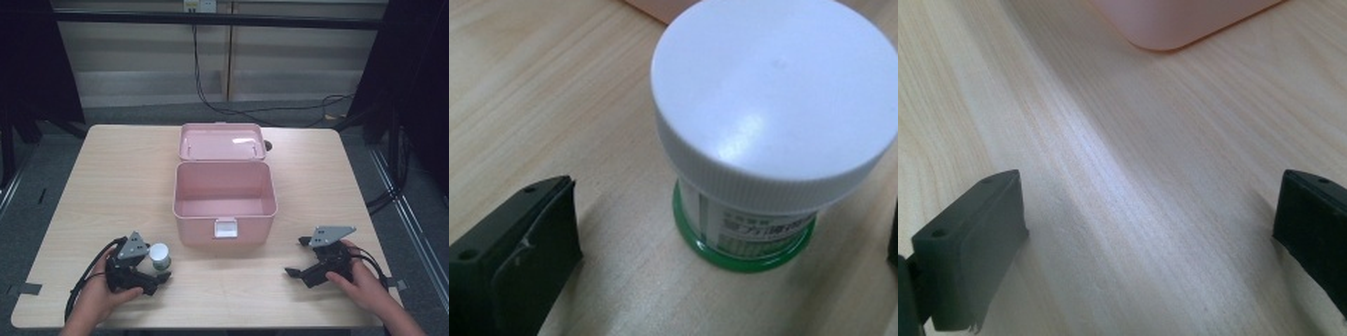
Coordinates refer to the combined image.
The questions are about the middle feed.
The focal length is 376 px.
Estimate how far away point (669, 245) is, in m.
0.10
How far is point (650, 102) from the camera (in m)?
0.12
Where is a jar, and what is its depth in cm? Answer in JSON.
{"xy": [769, 126], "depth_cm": 5.4}
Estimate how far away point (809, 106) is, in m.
0.06
